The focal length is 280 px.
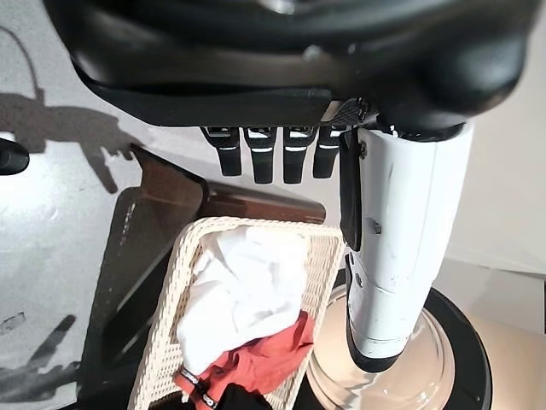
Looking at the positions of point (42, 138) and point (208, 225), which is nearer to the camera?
point (208, 225)

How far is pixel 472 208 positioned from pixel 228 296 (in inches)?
62.71

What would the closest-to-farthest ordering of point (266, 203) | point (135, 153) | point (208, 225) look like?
point (208, 225), point (266, 203), point (135, 153)

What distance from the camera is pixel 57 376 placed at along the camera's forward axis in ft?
1.783

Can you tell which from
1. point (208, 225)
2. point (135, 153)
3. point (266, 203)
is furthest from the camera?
point (135, 153)

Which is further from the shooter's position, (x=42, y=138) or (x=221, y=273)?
(x=42, y=138)

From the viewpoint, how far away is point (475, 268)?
4.623ft

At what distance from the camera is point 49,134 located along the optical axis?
1.623 feet

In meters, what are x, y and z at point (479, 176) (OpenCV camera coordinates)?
(1.028, -0.128, 1.444)

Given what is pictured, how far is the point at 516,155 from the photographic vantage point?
131.1 cm

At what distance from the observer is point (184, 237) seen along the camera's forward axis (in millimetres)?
305

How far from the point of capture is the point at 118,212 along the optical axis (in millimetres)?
587

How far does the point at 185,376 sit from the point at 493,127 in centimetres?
164.2

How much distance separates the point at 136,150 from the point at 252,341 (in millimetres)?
443

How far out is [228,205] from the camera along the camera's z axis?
35.7 centimetres

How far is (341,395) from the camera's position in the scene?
0.534m

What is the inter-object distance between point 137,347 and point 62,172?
34.6 cm

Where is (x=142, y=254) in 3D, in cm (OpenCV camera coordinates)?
(-32.2, 12.2, 63.1)

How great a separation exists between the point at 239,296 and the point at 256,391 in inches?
8.89

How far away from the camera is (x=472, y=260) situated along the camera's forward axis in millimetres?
1518

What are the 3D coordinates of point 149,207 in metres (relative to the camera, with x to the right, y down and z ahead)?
(-0.305, 0.015, 0.632)

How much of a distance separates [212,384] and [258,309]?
0.130 meters

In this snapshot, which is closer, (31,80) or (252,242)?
(252,242)
